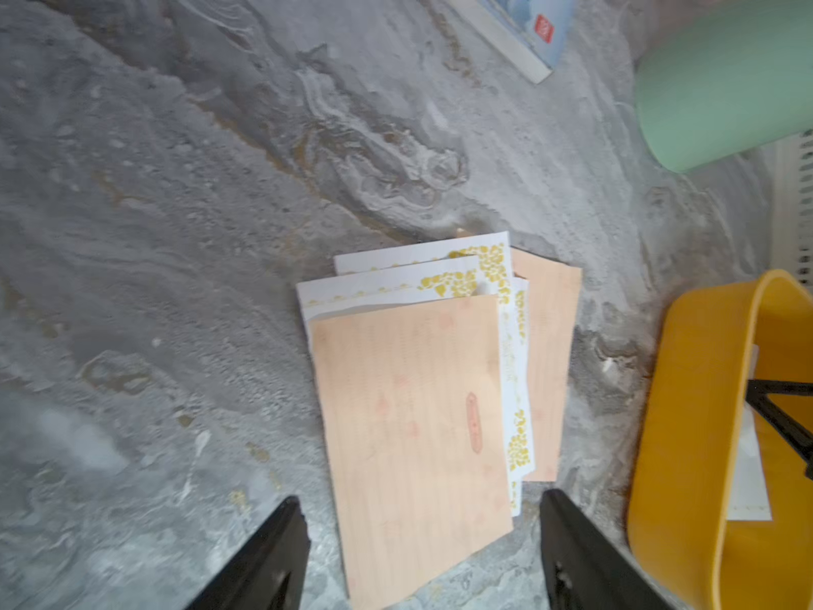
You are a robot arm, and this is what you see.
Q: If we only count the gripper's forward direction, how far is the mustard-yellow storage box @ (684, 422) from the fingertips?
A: 122 mm
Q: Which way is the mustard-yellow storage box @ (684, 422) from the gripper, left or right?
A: Right
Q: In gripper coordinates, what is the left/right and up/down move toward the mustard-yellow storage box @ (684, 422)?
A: Right by 187 mm; down by 88 mm
